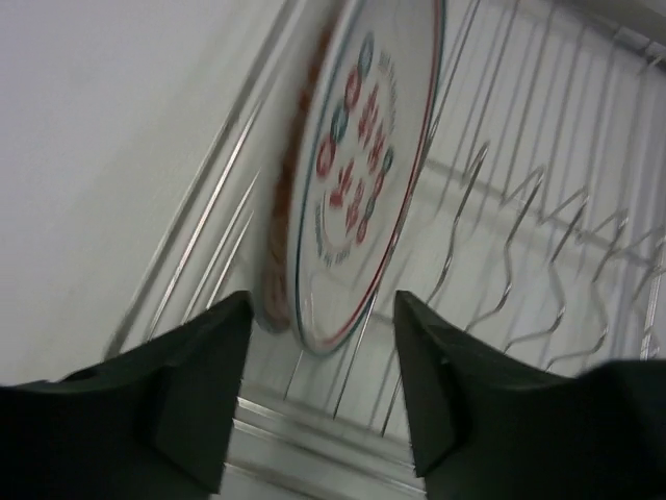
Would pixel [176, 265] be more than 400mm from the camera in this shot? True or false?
False
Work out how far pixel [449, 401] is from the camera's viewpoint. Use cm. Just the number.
7.4
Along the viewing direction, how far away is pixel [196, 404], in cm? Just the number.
9.3
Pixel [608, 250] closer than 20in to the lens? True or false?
True
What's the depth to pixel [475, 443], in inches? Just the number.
2.4
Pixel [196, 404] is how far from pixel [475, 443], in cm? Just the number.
6.2
